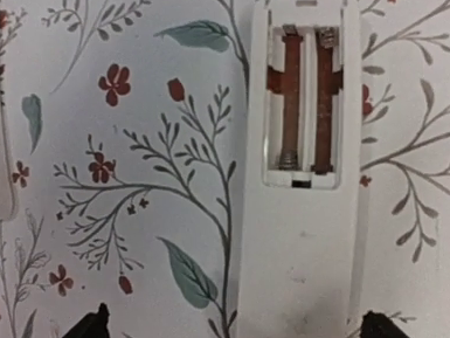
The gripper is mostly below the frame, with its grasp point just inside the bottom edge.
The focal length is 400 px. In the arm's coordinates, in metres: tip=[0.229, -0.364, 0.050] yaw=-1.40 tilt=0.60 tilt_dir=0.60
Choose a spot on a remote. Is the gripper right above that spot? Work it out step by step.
Remote: at (296, 245)
Where the gripper would land: (257, 306)
Error right in the picture ≈ 0.012 m
Error up in the picture ≈ 0.020 m
Picture right, in the arm's axes = (cos(yaw), sin(yaw)) = (cos(-1.40), sin(-1.40)) = (0.170, -0.985)
Picture up, in the arm's axes = (-sin(yaw), cos(yaw)) = (0.985, 0.170)
Move = error right × picture right + error up × picture up = 0.012 × (0.170, -0.985) + 0.020 × (0.985, 0.170) = (0.022, -0.008) m
New position = tip + move = (0.229, -0.364) + (0.022, -0.008) = (0.251, -0.372) m
Distance to move = √(0.022² + (-0.008)²) = 0.023 m
Lined up (within 0.02 m)? 0.023 ≥ 0.02, so no
